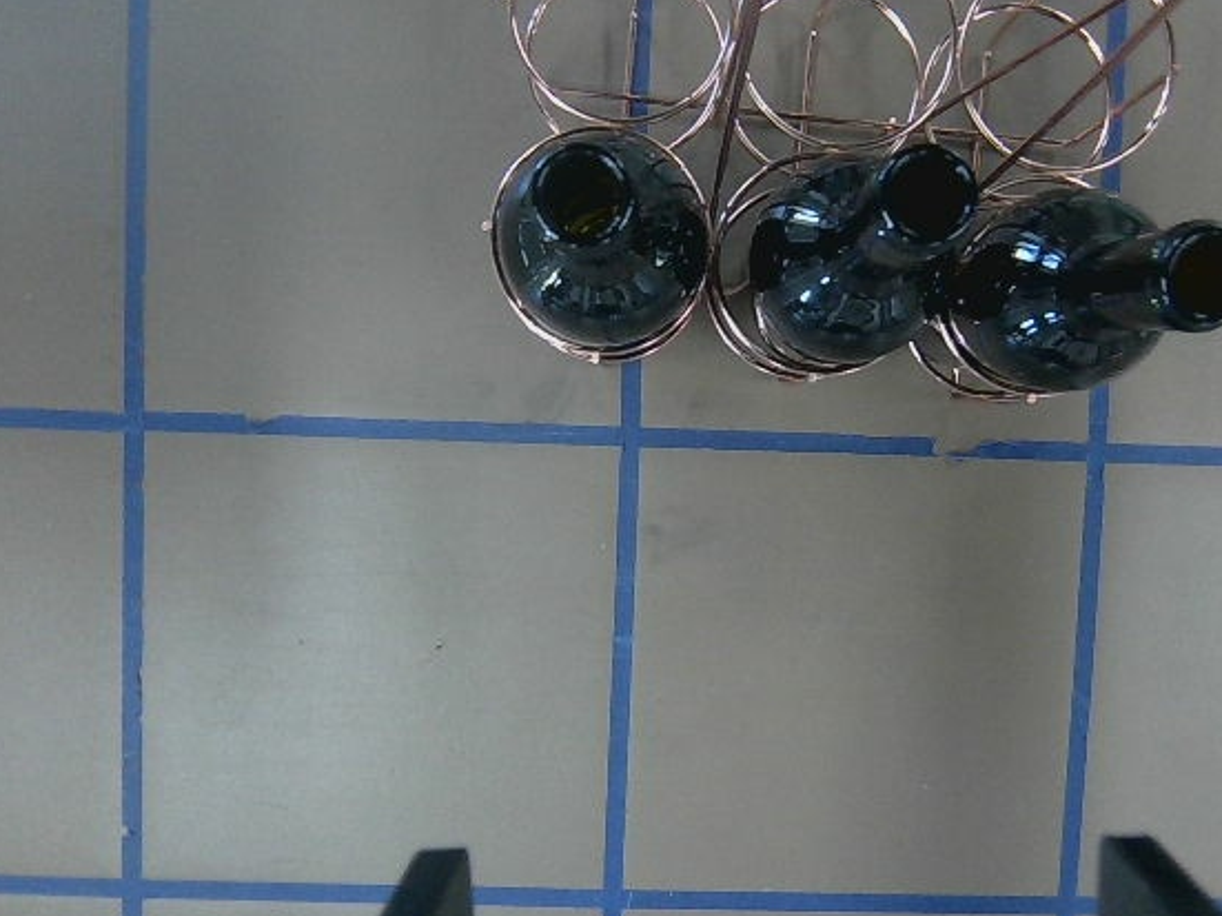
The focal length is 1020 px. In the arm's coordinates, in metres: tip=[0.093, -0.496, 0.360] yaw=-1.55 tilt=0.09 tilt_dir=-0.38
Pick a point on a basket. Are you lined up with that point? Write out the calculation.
Basket: pixel (622, 32)
Going straight down, the gripper lands at: (704, 593)
Offset right in the picture ≈ -0.036 m
Offset up in the picture ≈ 0.278 m
Picture right, in the arm's axes = (cos(yaw), sin(yaw)) = (cos(-1.55), sin(-1.55)) = (0.021, -1.000)
Picture up, in the arm's axes = (-sin(yaw), cos(yaw)) = (1.000, 0.021)
Move = offset right × picture right + offset up × picture up = -0.036 × (0.021, -1.000) + 0.278 × (1.000, 0.021) = (0.277, 0.042) m
Target = tip + move = (0.093, -0.496) + (0.277, 0.042) = (0.370, -0.454) m
Distance to move = √(0.277² + 0.042²) = 0.280 m
Lined up (within 0.02 m)? 0.280 ≥ 0.02, so no
